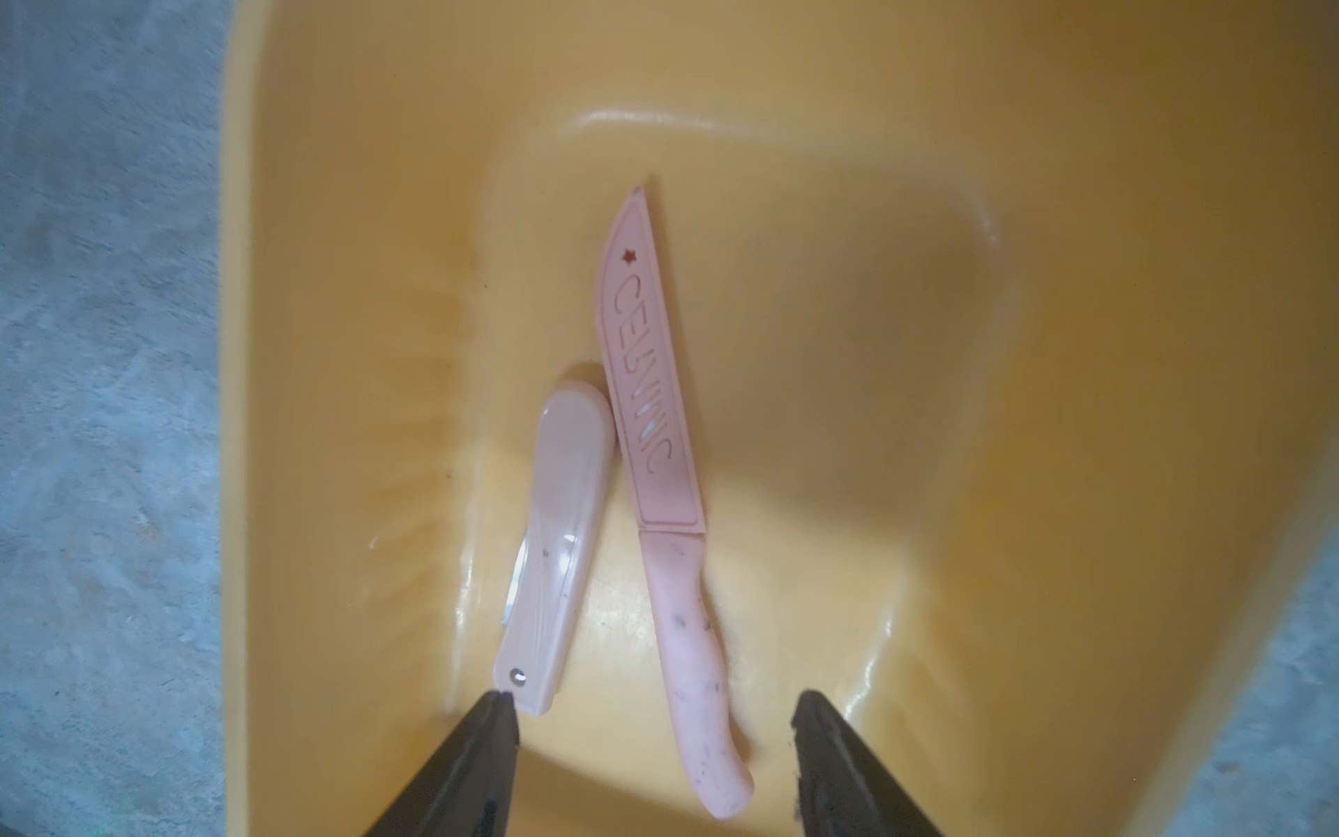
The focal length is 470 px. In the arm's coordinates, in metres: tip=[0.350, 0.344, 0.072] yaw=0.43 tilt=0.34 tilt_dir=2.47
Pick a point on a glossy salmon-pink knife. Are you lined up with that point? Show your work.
Glossy salmon-pink knife: at (634, 323)
Spot straight below the gripper: (678, 600)
Error right in the image ≈ -0.014 m
Error up in the image ≈ 0.073 m
Image right, in the arm's axes = (cos(yaw), sin(yaw)) = (cos(0.43), sin(0.43)) = (0.909, 0.417)
Image up, in the arm's axes = (-sin(yaw), cos(yaw)) = (-0.417, 0.909)
Move = error right × image right + error up × image up = -0.014 × (0.909, 0.417) + 0.073 × (-0.417, 0.909) = (-0.043, 0.061) m
New position = tip + move = (0.350, 0.344) + (-0.043, 0.061) = (0.307, 0.405) m
Distance to move = √((-0.043)² + 0.061²) = 0.075 m
Lined up (within 0.02 m)? 0.075 ≥ 0.02, so no
